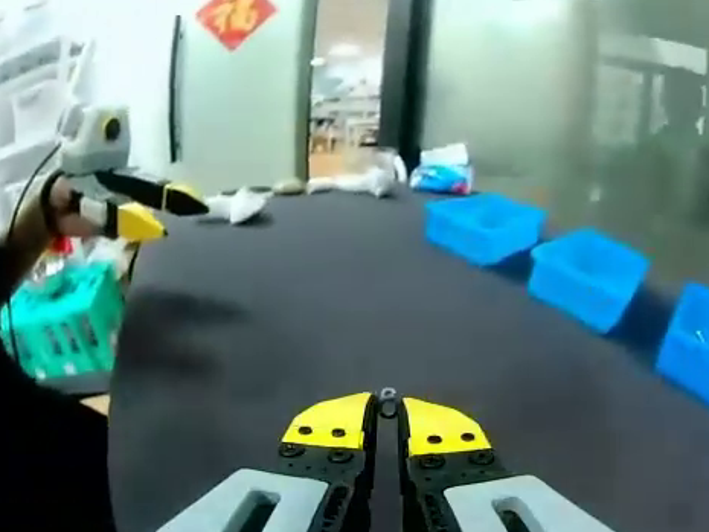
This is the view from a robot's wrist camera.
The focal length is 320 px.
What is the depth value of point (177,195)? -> Depth: 27.5 cm.
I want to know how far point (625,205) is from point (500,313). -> Around 36.6 cm, point to point.
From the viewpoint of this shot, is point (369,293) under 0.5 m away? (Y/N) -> Y.
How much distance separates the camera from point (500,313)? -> Roughly 29.7 cm.
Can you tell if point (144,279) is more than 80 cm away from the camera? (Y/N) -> N.
